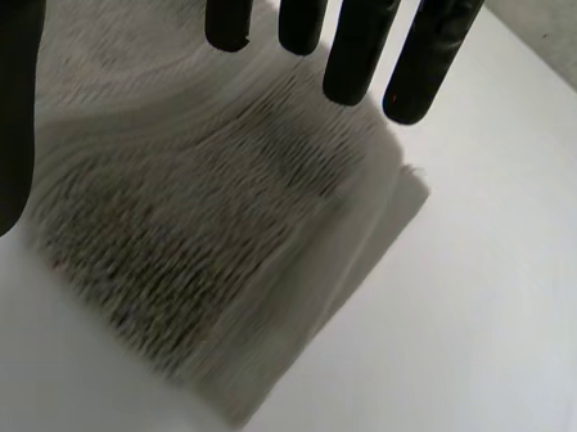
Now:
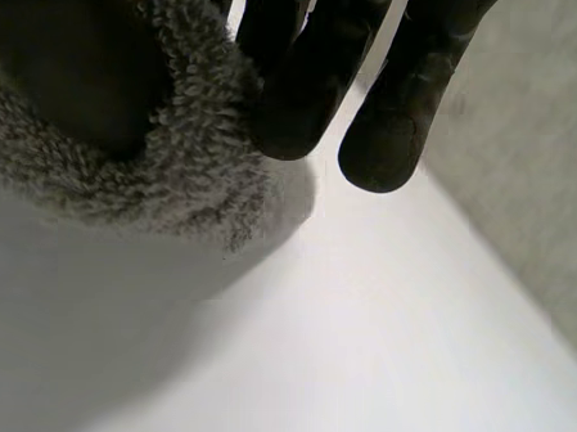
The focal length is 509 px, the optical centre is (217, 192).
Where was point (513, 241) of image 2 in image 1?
[530, 12]
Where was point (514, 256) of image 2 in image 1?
[533, 29]
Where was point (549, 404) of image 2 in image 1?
[545, 143]
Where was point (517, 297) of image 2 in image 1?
[533, 67]
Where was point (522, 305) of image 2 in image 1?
[538, 73]
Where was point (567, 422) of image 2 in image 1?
[565, 158]
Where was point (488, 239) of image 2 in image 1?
[504, 17]
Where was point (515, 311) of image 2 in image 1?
[525, 76]
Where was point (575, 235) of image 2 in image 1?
out of view
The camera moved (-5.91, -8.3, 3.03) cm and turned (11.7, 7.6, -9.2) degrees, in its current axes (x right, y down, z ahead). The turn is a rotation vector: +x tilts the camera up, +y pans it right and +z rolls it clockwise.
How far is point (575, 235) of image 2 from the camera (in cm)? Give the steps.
Same point in image 1: out of view, so can't triangulate
Depth ~ 54.7 cm
